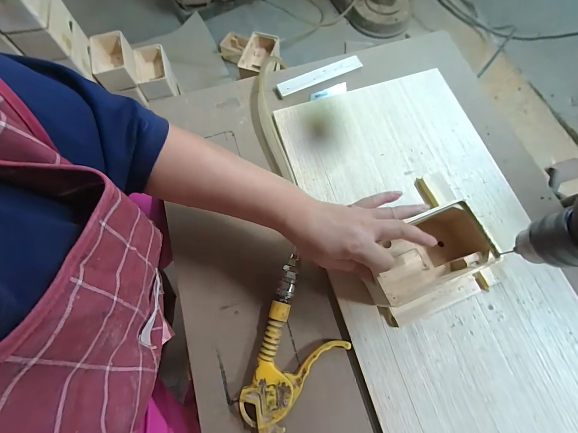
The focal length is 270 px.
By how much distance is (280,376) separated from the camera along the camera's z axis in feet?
0.90

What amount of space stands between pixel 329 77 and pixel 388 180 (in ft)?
0.63

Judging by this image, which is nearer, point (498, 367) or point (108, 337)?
point (108, 337)

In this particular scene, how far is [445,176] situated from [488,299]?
0.15 meters

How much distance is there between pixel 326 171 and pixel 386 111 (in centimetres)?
12.9

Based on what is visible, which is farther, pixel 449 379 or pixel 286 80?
pixel 286 80

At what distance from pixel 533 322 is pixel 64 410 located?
420mm

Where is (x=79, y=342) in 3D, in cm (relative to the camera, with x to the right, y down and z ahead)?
(-11.5, 6.9, 14.6)

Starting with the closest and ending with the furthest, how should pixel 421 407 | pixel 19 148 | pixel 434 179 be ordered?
pixel 19 148 → pixel 421 407 → pixel 434 179

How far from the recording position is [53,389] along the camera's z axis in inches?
5.40

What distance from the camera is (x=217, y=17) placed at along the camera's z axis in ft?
3.34

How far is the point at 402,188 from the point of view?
1.139 ft

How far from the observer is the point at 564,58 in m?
0.76

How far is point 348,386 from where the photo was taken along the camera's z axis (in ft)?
0.95

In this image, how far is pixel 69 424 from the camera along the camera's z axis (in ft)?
0.46

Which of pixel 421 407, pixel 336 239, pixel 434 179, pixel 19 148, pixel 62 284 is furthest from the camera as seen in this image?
pixel 434 179

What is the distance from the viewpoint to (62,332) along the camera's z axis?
134mm

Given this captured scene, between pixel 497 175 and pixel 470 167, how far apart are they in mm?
36

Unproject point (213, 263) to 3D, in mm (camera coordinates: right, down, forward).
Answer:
(-93, 58, 327)

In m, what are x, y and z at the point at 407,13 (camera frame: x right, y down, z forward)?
(0.417, -0.715, 0.935)

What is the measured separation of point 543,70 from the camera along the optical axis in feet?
2.67

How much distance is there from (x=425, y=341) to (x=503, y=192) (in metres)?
0.21

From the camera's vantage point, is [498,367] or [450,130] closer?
[498,367]
